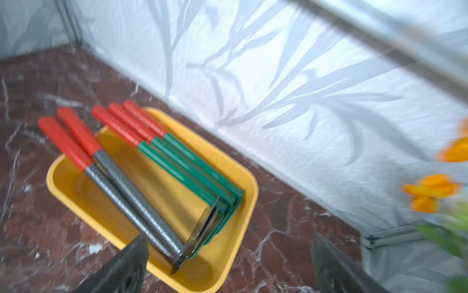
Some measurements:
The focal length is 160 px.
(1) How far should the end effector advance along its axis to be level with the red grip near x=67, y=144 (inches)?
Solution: That'd be 8 inches.
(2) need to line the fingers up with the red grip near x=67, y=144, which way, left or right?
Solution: Left for the red grip near x=67, y=144.
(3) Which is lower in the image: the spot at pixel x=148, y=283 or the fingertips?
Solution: In the image, the spot at pixel x=148, y=283 appears lower than the fingertips.
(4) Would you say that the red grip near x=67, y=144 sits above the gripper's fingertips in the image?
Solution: Yes.
